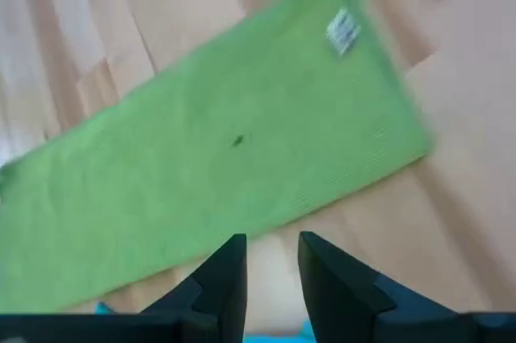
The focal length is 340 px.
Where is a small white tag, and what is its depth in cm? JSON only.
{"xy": [343, 30], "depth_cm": 22.2}
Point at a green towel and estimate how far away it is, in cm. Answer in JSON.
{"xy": [272, 124], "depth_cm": 23.6}
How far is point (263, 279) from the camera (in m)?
0.226
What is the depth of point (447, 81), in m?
0.193
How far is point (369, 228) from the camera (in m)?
0.202
